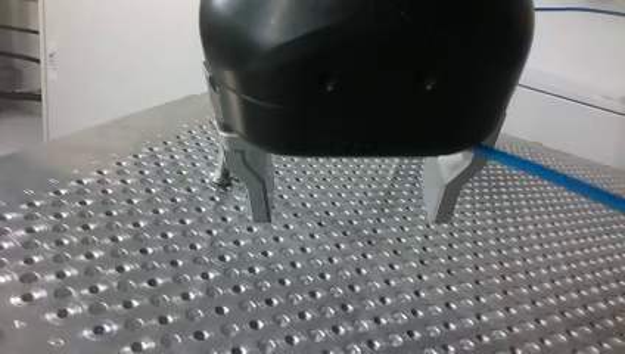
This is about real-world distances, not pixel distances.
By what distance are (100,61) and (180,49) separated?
30.2 cm

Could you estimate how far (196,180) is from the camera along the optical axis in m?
0.352

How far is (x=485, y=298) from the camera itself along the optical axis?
11.95 inches

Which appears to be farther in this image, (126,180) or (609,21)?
(609,21)

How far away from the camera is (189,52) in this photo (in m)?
1.345

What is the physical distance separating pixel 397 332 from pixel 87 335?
0.515ft

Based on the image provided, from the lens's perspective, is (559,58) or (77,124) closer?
(559,58)

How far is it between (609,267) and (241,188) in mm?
324

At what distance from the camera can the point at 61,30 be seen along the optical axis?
1.449 metres

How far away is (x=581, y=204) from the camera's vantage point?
520mm

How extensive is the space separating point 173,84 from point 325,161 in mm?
1102

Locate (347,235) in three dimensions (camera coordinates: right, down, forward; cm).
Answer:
(2.2, 3.3, 33.5)

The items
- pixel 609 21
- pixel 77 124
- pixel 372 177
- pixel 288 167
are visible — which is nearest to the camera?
pixel 288 167

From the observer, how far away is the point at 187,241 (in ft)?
0.917

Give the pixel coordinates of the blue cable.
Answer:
(560, 180)

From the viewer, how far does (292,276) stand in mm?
274

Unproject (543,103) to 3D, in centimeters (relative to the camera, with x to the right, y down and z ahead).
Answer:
(55.5, -21.4, 110.8)

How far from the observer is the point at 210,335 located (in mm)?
218
